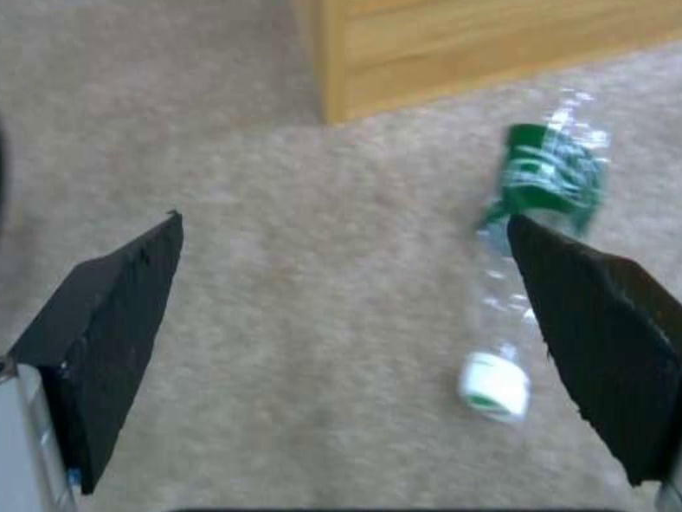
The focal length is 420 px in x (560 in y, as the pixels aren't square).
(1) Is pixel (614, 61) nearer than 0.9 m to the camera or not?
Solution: yes
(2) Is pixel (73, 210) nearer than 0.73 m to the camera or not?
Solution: yes
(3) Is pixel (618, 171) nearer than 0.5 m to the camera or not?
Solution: yes
